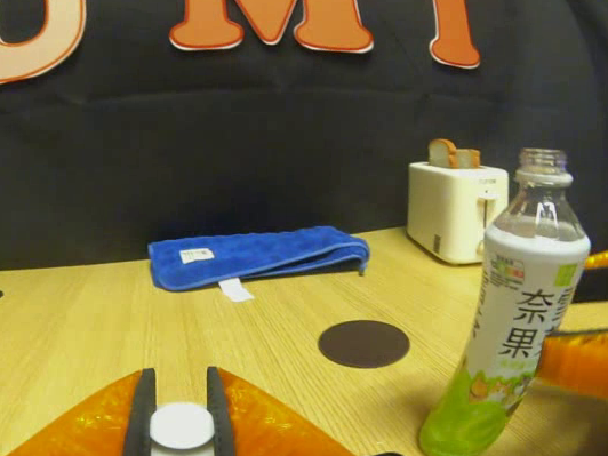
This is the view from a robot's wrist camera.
Question: So which is further, point (42, 100) or point (446, 22)?
Answer: point (446, 22)

Question: Check: point (399, 138) nearer than 85 cm to camera?
Answer: Yes

Question: Need the farther of point (17, 9) and point (7, 396) from the camera.
Answer: point (17, 9)

Question: Please tell me the depth of point (217, 0) as seen from the camera. (Unit: centimeters) Number only.
Answer: 49.1

Question: Calculate the distance from point (17, 9) to point (42, 100). (Unit: centimeters) Number only.
Answer: 21.0

Question: How distant is point (217, 0) from point (446, 22)? (Unit: centimeters) Number only.
Answer: 44.8

